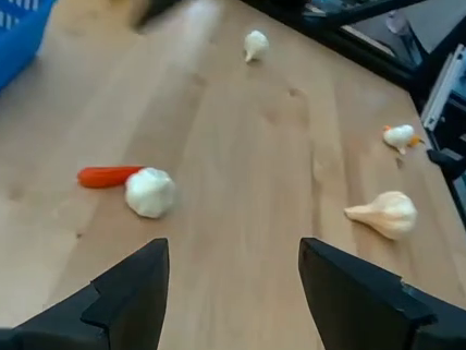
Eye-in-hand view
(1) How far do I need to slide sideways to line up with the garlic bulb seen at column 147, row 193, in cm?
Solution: About 5.0 centimetres to the left, I think.
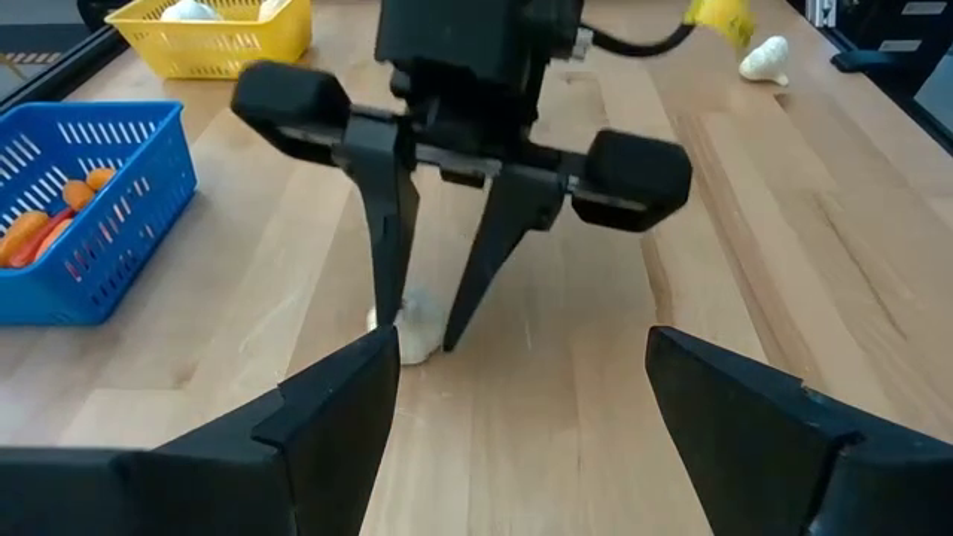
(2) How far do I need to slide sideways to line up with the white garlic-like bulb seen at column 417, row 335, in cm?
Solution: About 4.2 centimetres to the left, I think.
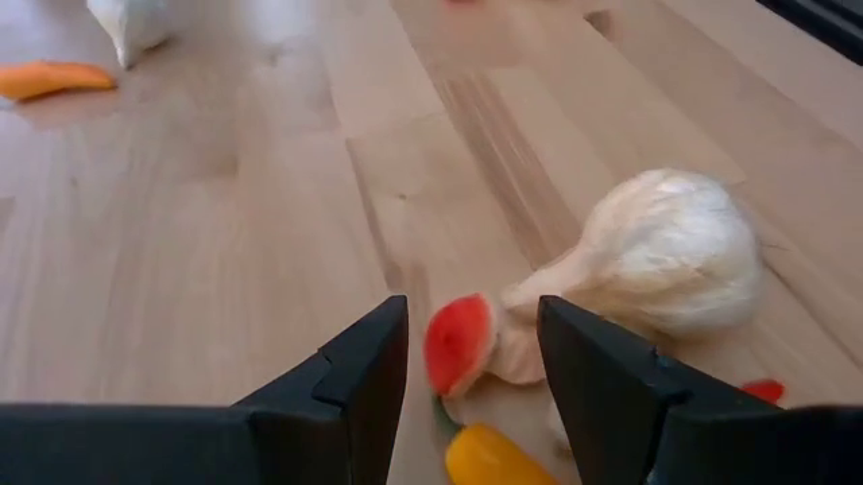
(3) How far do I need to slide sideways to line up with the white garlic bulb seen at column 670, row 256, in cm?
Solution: About 4.5 centimetres to the right, I think.
